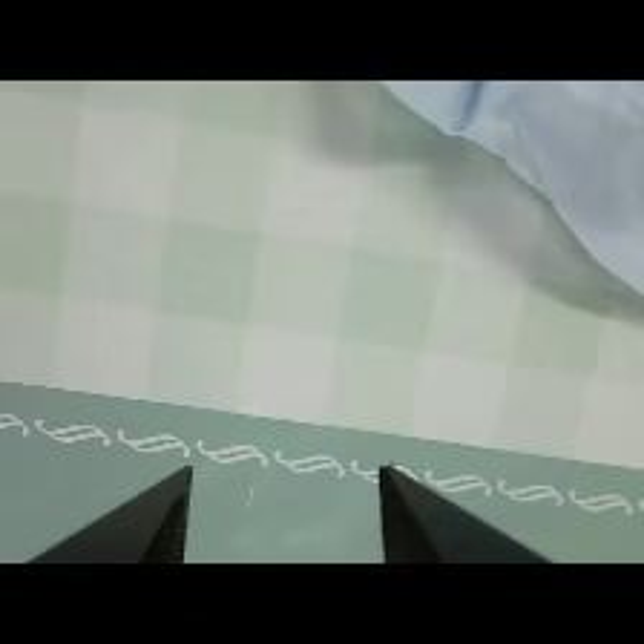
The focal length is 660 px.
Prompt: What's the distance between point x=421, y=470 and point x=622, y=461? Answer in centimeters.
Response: Approximately 9.9 centimeters

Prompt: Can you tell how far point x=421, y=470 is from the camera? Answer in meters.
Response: Approximately 0.315 meters

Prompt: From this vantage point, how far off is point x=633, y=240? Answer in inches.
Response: Approximately 11.9 inches

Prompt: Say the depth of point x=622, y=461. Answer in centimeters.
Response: Approximately 32.1 centimeters

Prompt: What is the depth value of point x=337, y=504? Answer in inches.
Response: Approximately 12.4 inches

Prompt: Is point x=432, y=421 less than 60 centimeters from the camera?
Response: Yes

